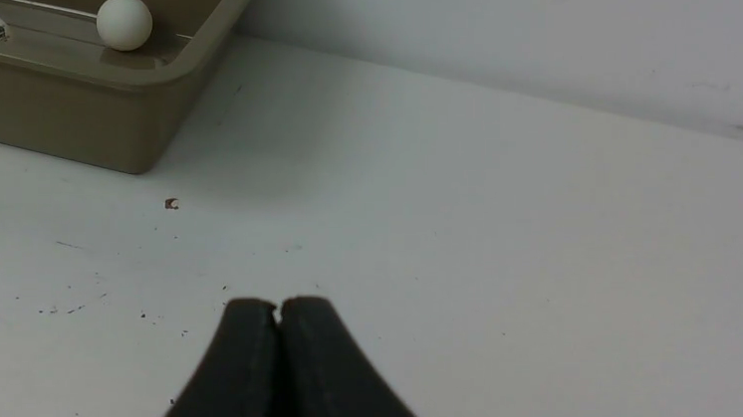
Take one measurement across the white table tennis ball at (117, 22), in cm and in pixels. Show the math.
Real size ≈ 3.9 cm
Edge pixels: (97, 22), (151, 22)
Size in pixels = 151 − 97 = 54 px
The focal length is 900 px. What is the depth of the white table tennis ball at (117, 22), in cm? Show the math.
Distance = focal length × real size ÷ size in pixels = 900 × 3.9 ÷ 54 = 65.0 cm
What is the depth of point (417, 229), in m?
0.525
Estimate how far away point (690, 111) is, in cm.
63.0
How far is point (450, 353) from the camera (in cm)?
45.1
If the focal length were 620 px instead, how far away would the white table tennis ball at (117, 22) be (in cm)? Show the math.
Distance = focal length × real size ÷ size in pixels = 620 × 3.9 ÷ 54 = 44.8 cm
